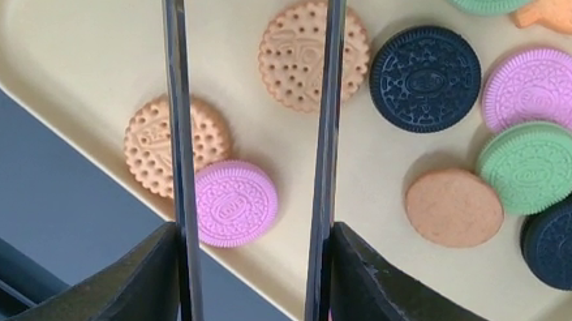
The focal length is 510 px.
- Seen from the wrist camera, should the robot steer its gripper left or right to retreat from the dozen cookies?
- left
- If an object sitting exactly at the photo's centre swapped places with the dozen cookies, which way would the dozen cookies move, left or right?
- left
